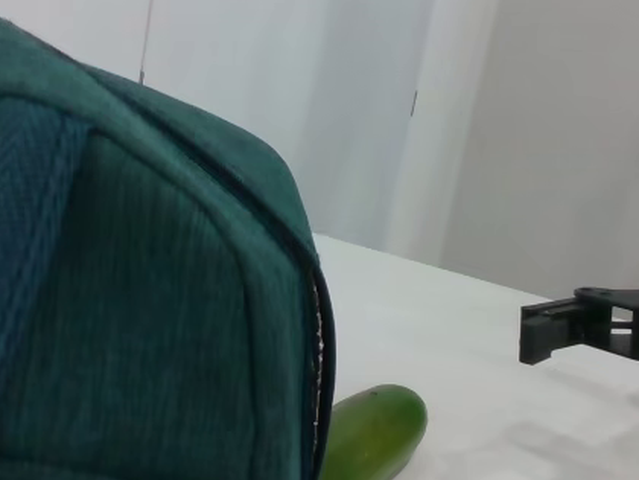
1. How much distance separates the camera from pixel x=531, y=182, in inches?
64.0 inches.
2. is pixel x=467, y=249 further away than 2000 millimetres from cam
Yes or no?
No.
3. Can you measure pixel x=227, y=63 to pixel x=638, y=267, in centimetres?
95.0 centimetres.
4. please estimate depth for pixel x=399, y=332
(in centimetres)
66.6 centimetres.
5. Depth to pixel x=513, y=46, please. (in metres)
1.605 metres.
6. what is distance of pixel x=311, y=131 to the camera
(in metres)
1.114 metres.
